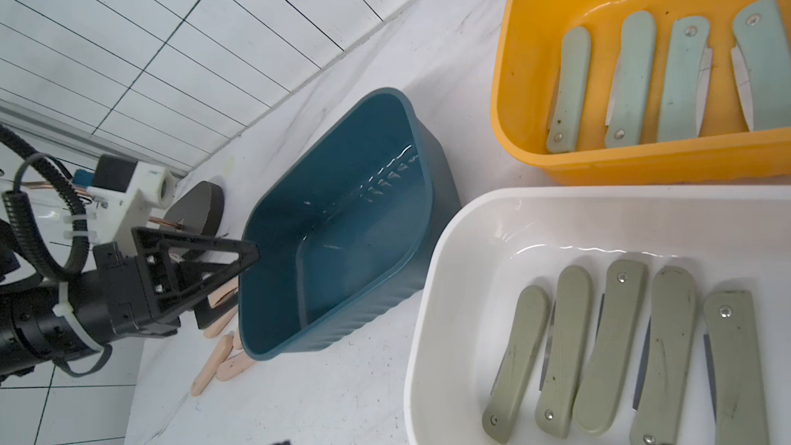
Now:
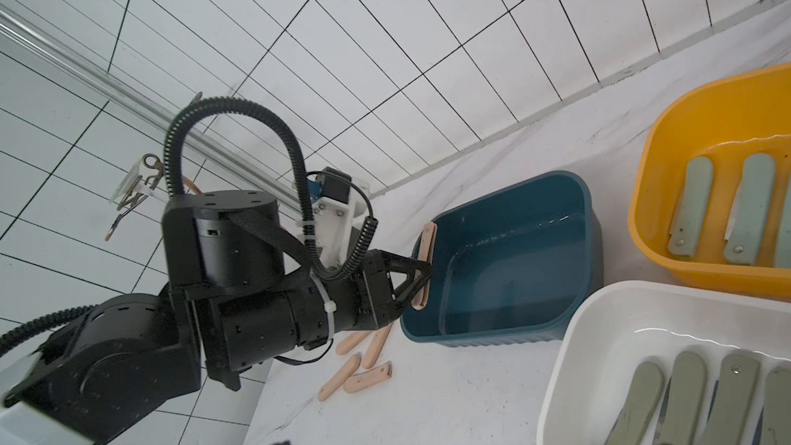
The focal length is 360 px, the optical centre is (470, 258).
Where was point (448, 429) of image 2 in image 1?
[333, 401]
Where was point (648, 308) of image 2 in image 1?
[524, 221]
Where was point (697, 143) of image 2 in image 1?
[571, 9]
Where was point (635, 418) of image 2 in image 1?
[521, 353]
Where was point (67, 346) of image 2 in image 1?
moved
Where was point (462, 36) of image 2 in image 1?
out of view
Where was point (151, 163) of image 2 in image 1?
out of view
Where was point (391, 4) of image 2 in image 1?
out of view
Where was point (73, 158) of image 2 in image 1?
out of view
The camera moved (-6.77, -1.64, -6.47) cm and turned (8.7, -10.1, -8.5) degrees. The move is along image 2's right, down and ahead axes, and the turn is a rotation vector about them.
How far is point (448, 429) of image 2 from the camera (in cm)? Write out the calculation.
In image 1: (333, 401)
Lens distortion: small, but non-square pixels can throw off triangulation
Depth by eye ≈ 41.0 cm
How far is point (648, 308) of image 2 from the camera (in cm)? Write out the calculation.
In image 1: (524, 221)
Lens distortion: small
With the camera's turn undone = (524, 221) rotated by (-8.7, 10.1, 8.5) degrees = (592, 289)
Disparity in x = 592 - 648 = -56 px
Pixels from centre = 592 - 470 = 122 px
Depth = (focal length · move right - pixels from centre · move ahead) / disparity = (360 · (-6.77) - 122 · (-6.47)) / (-56) = (-2437.2 - (-789.34)) / (-56) = -1647.86 / (-56) = 29.4 cm
